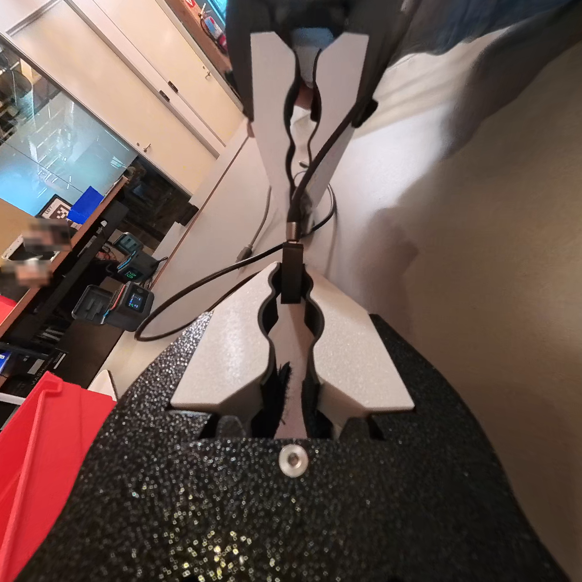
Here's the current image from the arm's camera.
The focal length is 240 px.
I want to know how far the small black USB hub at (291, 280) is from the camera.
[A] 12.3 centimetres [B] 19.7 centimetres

[A] 12.3 centimetres

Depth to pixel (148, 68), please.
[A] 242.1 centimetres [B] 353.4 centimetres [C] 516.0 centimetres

[B] 353.4 centimetres

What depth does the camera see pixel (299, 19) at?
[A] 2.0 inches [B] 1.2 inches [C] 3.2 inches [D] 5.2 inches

[D] 5.2 inches

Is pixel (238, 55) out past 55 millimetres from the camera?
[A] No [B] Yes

[B] Yes

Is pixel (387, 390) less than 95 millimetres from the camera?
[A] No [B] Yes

[B] Yes

